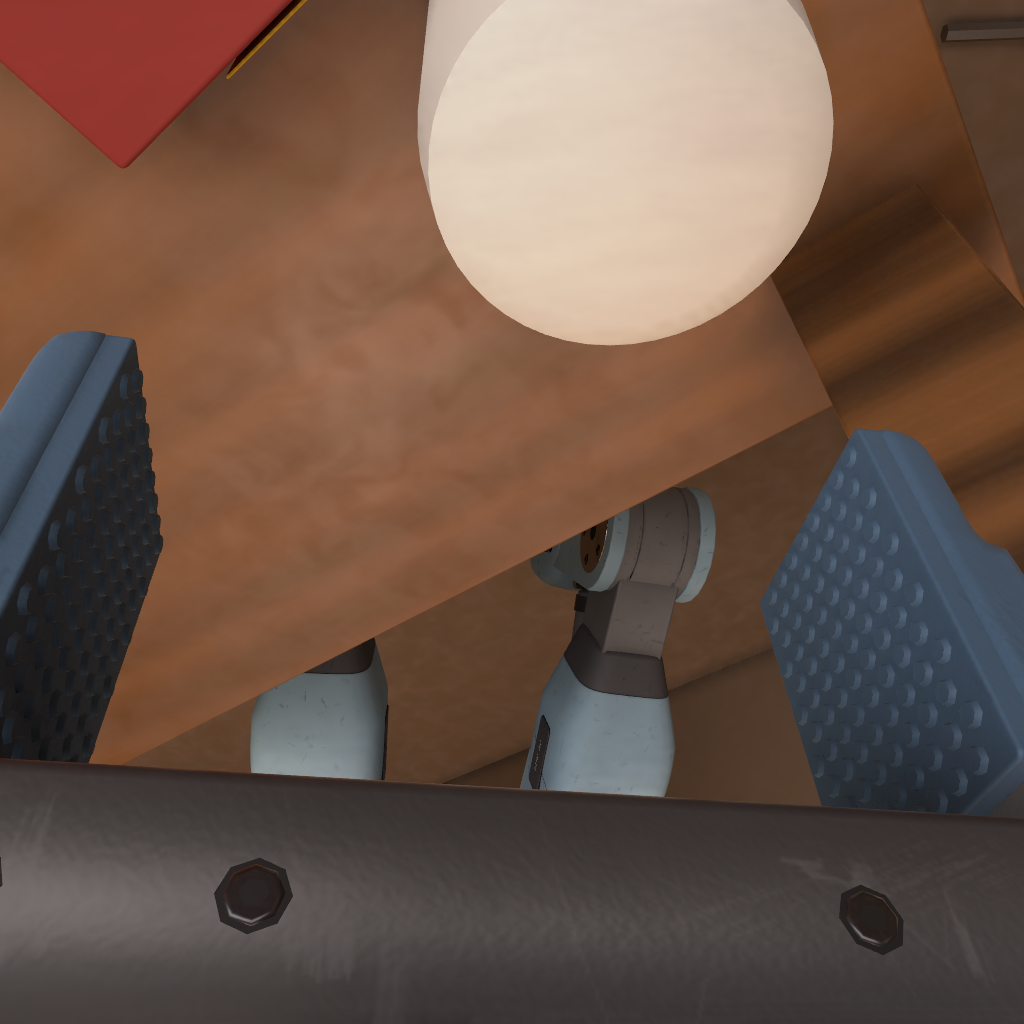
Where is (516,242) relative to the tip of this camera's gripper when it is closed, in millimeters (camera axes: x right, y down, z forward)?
(4, -53, 57)

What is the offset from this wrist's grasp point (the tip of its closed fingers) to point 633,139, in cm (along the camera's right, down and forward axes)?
(2.6, -6.9, 4.3)

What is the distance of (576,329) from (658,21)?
0.218 feet

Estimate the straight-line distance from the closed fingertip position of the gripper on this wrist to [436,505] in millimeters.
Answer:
302

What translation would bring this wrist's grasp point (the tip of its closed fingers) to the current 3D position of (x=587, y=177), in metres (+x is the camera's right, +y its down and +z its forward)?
(0.018, -0.063, 0.048)

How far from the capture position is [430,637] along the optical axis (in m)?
1.810

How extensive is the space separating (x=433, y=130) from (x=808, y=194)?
0.260 feet

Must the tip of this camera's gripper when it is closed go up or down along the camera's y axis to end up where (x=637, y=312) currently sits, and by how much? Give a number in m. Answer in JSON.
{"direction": "up", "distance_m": 0.041}

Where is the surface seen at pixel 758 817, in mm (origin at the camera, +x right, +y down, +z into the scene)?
(19, 23, 69)

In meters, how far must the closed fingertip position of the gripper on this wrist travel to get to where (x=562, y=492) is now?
0.299

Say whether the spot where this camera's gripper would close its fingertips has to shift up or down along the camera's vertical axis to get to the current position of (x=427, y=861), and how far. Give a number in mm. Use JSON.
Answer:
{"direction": "down", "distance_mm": 27}

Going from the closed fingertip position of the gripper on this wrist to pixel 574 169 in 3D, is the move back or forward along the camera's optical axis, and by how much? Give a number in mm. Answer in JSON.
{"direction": "forward", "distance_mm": 47}

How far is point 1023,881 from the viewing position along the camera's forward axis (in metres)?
0.069

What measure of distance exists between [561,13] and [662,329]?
0.072 m

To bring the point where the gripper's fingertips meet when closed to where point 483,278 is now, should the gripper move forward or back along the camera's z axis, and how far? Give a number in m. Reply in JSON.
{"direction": "forward", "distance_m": 0.070}

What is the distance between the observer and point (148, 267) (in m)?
0.341

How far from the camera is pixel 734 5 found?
0.164 metres

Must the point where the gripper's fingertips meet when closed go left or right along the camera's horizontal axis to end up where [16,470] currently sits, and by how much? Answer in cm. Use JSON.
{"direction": "left", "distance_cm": 4.7}

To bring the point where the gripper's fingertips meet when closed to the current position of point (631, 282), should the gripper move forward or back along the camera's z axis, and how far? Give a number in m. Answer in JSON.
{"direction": "forward", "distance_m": 0.065}

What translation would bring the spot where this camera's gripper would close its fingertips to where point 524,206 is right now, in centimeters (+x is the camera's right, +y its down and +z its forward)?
(0.5, -5.9, 5.2)
